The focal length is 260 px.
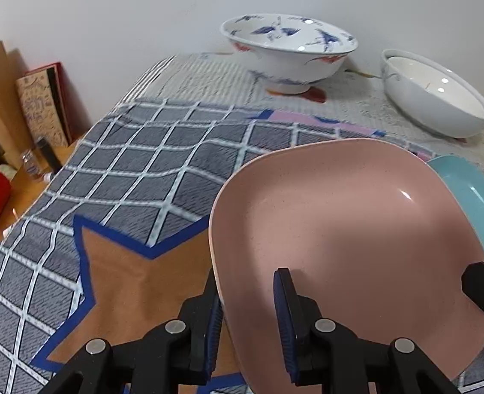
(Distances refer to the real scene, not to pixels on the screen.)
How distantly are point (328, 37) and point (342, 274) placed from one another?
356 millimetres

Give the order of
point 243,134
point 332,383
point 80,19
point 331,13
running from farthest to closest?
1. point 80,19
2. point 331,13
3. point 243,134
4. point 332,383

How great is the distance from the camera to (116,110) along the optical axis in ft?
0.972

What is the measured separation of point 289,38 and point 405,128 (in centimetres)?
22.5

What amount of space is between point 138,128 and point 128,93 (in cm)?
10.7

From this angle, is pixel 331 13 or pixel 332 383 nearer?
pixel 332 383

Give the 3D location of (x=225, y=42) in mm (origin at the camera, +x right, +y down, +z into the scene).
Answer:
(-30, -270, 406)

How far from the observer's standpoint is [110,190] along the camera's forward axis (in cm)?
21.0

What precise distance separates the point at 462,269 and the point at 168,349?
0.506ft

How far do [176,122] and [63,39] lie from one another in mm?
439

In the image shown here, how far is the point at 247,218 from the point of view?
14.4cm

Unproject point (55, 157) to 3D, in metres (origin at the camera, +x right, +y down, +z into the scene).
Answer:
(-0.392, -0.088, 0.449)

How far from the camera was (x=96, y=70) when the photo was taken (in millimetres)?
470

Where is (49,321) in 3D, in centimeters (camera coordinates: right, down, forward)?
(-13.6, 8.4, 13.3)

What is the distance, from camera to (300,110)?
304 millimetres

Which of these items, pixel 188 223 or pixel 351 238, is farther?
pixel 188 223

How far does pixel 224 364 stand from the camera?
0.136 meters

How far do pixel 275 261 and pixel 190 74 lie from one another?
1.087 ft

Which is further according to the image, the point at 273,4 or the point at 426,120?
the point at 273,4

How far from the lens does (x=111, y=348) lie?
2.56 inches

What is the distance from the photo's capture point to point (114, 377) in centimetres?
5.9

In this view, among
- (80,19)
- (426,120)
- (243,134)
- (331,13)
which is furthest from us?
(80,19)

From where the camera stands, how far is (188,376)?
63mm
